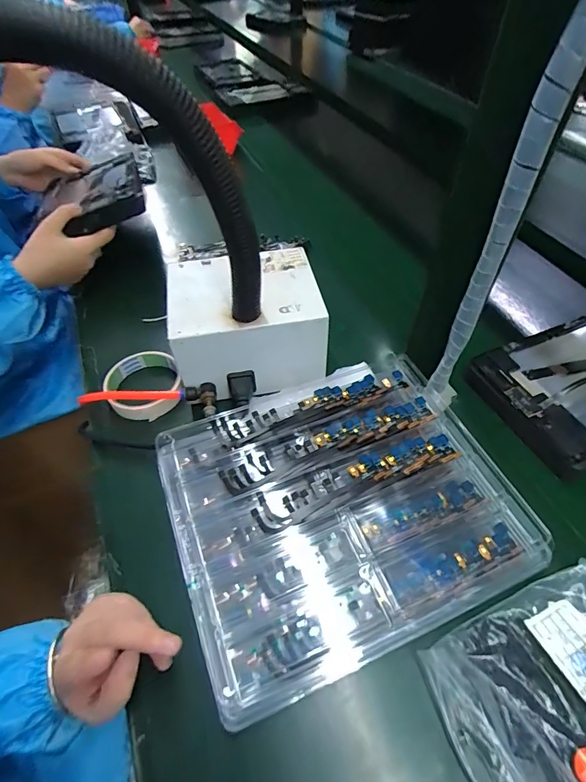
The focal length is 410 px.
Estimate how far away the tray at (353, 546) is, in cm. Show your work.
Endpoints: (214, 702), (550, 532)
Physical size ~ 33.1 cm
Size in the image = sqrt((550 - 214)**2 + (702 - 532)**2) = 377 px
Depth = focal length * physical size / size in the image = 410 * 33.1 / 377 = 36.0 cm
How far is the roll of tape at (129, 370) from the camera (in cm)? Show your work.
Endpoints: (102, 385), (180, 385)
Physical size ~ 9.1 cm
Size in the image = 180 - 102 = 78 px
Depth = focal length * physical size / size in the image = 410 * 9.1 / 78 = 47.8 cm
